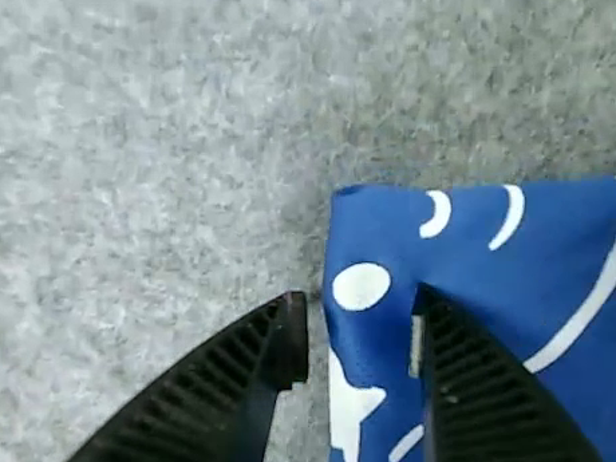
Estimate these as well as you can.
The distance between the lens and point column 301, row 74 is 4.4 inches.
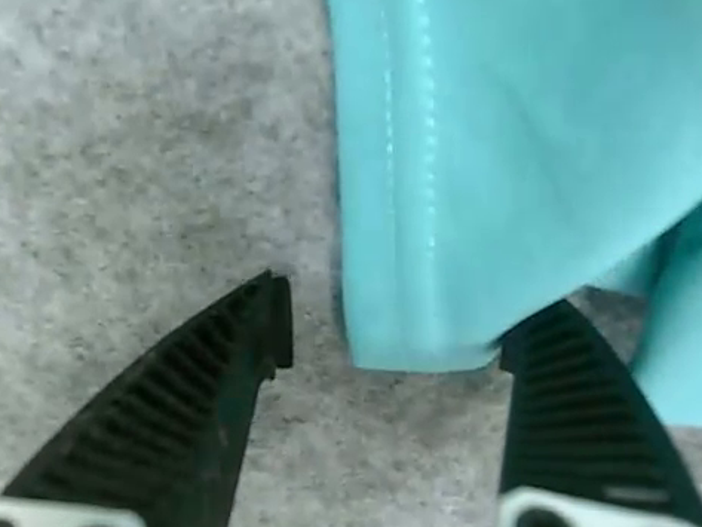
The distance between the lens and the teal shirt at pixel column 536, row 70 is 3.6 inches.
